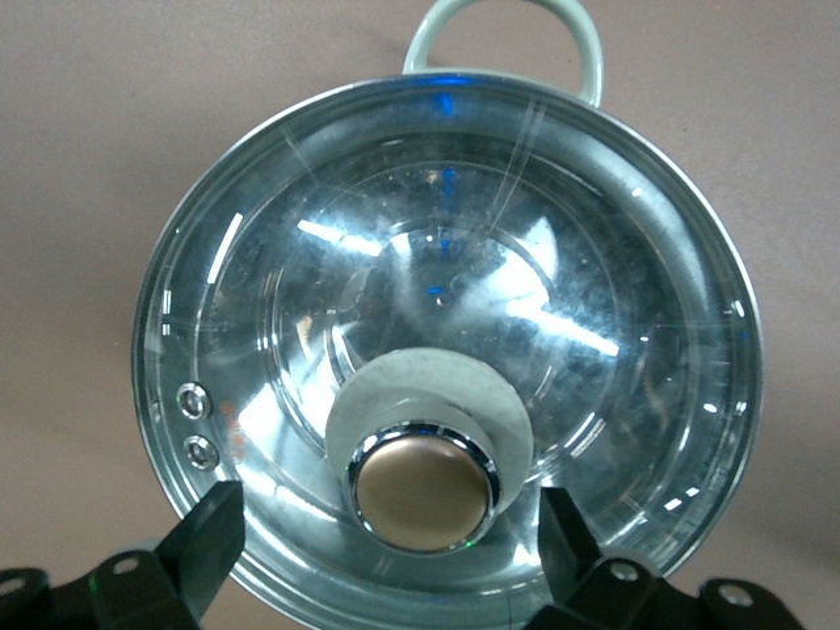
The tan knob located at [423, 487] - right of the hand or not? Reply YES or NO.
YES
